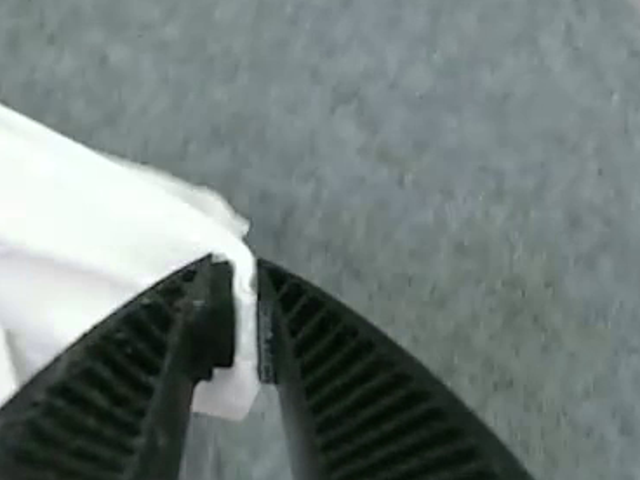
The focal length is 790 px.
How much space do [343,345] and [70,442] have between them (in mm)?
39

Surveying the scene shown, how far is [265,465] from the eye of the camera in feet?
1.01

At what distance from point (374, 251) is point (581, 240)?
11.0cm

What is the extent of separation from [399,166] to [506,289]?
0.07 metres

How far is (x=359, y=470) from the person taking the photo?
0.09m

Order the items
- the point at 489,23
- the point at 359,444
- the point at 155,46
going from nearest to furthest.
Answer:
the point at 359,444 → the point at 155,46 → the point at 489,23

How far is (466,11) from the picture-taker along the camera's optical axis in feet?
1.21

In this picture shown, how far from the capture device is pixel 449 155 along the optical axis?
357mm

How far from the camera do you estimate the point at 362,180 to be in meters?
0.34

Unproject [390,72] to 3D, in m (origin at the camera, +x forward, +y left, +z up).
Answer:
(0.350, -0.032, 0.075)

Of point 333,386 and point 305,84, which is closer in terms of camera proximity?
point 333,386

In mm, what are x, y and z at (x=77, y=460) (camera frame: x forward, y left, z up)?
(90, 27, -24)

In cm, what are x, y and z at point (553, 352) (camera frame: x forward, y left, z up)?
(36.7, -10.6, -5.0)

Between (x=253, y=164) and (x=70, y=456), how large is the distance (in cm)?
23.7

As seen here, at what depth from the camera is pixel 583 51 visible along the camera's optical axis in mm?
393

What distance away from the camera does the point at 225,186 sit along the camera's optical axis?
1.033ft

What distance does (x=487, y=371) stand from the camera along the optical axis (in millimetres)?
351

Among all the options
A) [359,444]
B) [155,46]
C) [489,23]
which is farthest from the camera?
[489,23]

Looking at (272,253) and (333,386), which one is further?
(272,253)

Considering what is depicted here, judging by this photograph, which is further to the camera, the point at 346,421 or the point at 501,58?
the point at 501,58

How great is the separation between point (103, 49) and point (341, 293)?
5.38 inches

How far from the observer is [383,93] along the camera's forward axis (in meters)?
0.35

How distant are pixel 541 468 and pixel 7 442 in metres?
0.30
